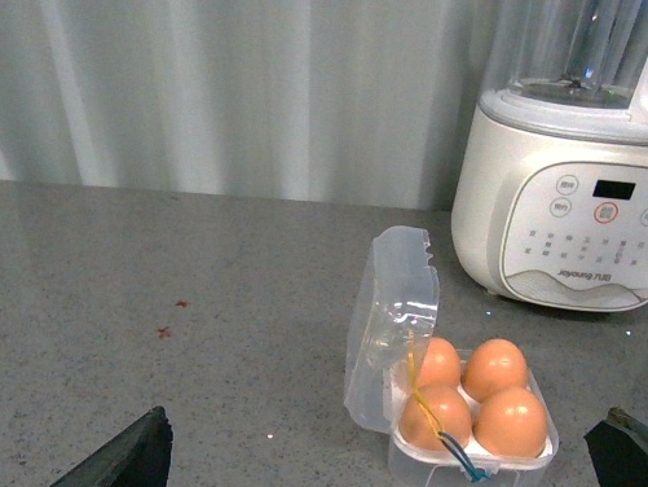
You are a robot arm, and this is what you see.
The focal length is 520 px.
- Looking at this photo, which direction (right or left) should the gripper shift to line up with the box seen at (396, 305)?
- Right
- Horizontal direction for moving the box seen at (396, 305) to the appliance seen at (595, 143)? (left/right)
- Right
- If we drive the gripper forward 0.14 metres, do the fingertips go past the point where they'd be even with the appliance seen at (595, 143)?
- No
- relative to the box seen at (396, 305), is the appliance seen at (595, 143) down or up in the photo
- Up
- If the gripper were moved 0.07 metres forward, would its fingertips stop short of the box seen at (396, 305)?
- Yes
